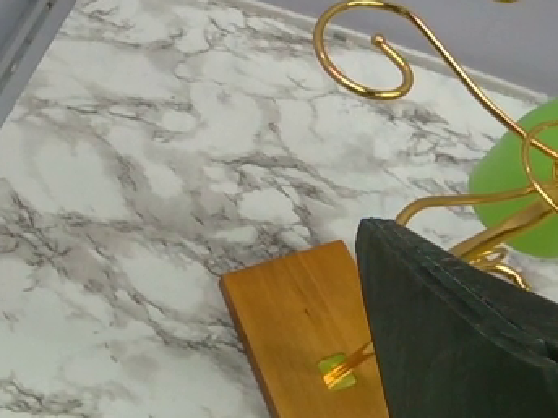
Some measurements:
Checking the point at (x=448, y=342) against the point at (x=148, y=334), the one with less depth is the point at (x=448, y=342).
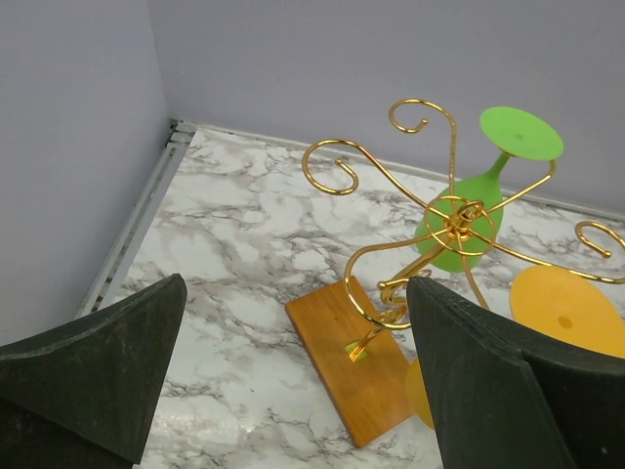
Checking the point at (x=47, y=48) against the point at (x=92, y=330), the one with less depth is the point at (x=92, y=330).
